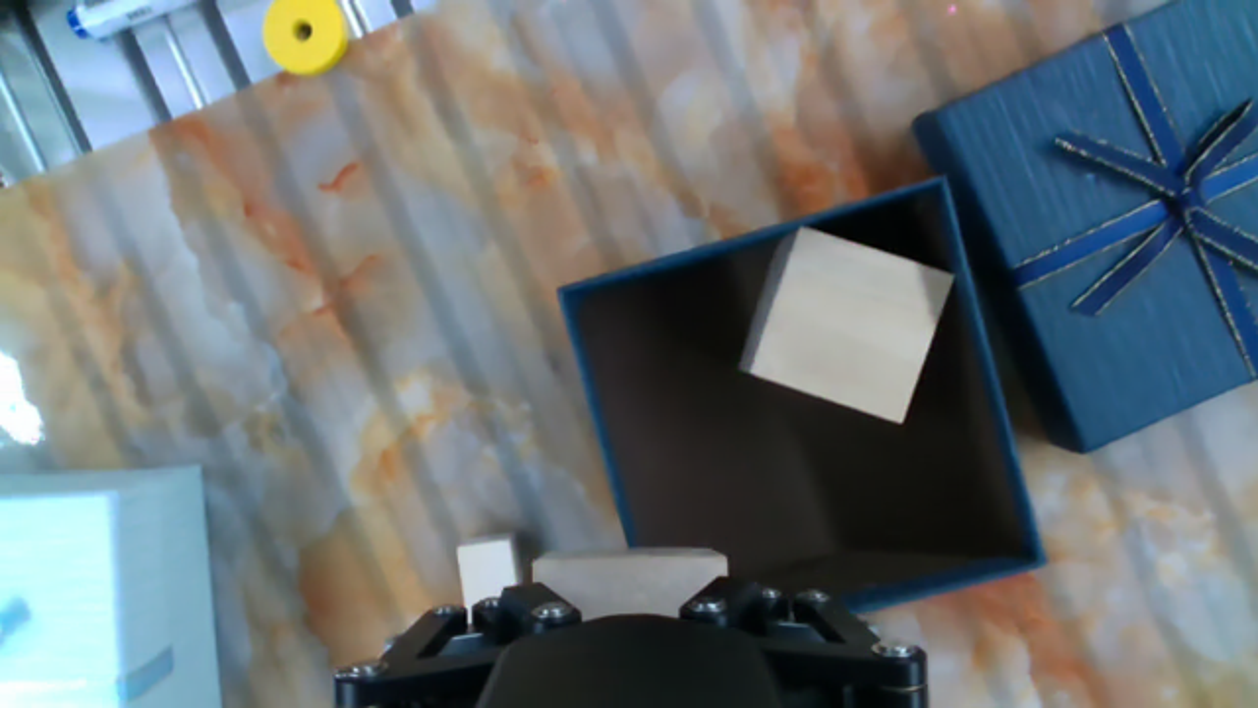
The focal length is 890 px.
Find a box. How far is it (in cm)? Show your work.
Pixel: (854, 504)
Edge pixels: (611, 477), (994, 371)
Apparent size = sqrt((994 - 611)**2 + (477 - 371)**2) = 397 px
Actual size ~ 16.8 cm
Depth = focal length * actual size / apparent size = 890 * 16.8 / 397 = 37.7 cm
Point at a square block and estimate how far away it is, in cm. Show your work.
Pixel: (854, 297)
Edge pixels: (764, 295), (926, 349)
Apparent size = sqrt((926 - 764)**2 + (349 - 295)**2) = 171 px
Actual size ~ 6.4 cm
Depth = focal length * actual size / apparent size = 890 * 6.4 / 171 = 33.3 cm
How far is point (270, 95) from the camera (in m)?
0.397
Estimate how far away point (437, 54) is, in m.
0.392
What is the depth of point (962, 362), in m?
0.357
